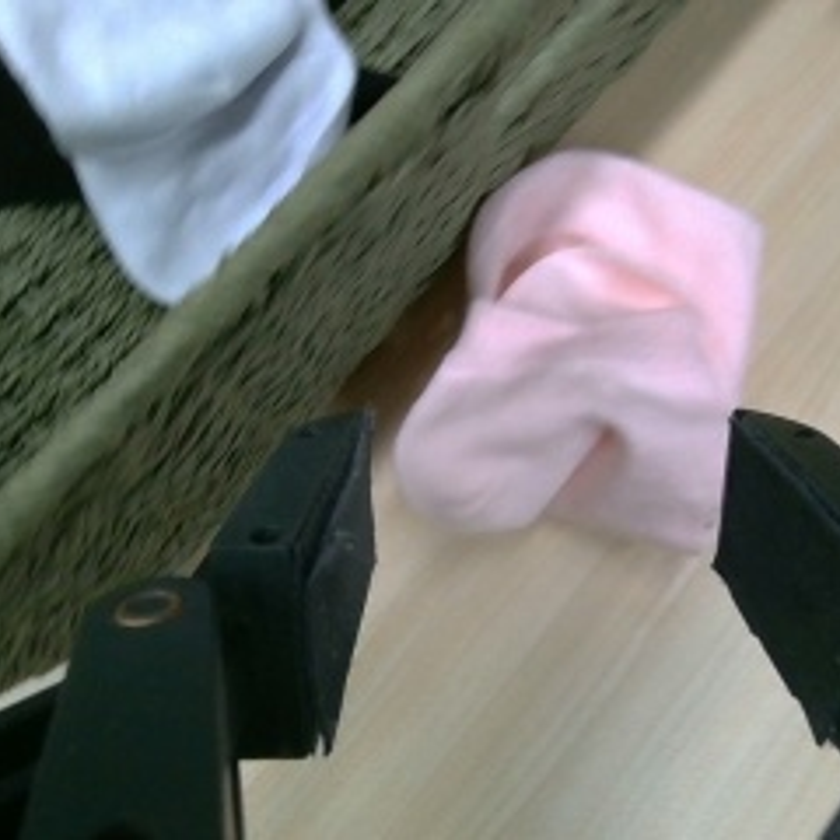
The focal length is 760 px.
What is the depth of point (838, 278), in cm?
25.8
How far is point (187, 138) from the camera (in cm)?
18.6
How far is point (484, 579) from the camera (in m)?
0.226
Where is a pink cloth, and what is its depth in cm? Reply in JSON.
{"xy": [600, 369], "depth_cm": 19.2}
